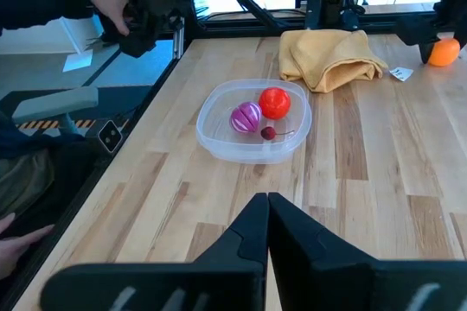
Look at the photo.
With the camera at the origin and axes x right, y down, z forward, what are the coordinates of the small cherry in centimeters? (4.3, -3.6, 44.8)
